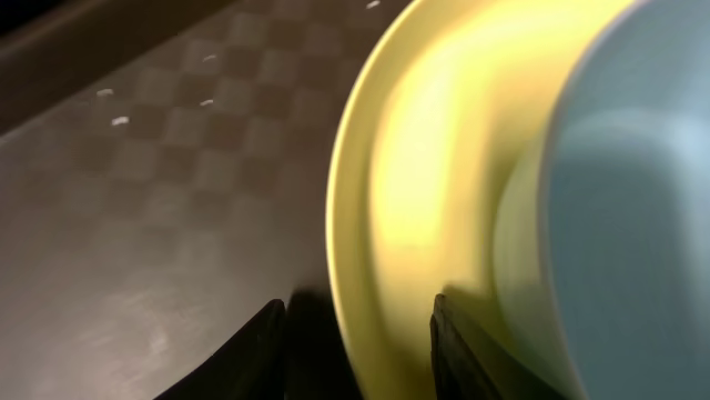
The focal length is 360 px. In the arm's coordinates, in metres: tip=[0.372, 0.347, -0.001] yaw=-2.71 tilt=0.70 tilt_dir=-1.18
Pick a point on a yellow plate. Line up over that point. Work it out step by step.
Yellow plate: pixel (472, 61)
Where the gripper would land: (350, 330)
Offset right in the image ≈ 0.036 m
Offset up in the image ≈ 0.078 m
Image right, in the arm's axes = (cos(yaw), sin(yaw)) = (cos(-2.71), sin(-2.71)) = (-0.908, -0.418)
Image up, in the arm's axes = (-sin(yaw), cos(yaw)) = (0.418, -0.908)
Move = offset right × image right + offset up × image up = 0.036 × (-0.908, -0.418) + 0.078 × (0.418, -0.908) = (0.000, -0.086) m
New position = tip + move = (0.372, 0.347) + (0.000, -0.086) = (0.372, 0.261) m
Distance to move = √(0.000² + (-0.086)²) = 0.086 m
Already lined up (within 0.02 m)? 0.086 ≥ 0.02, so no
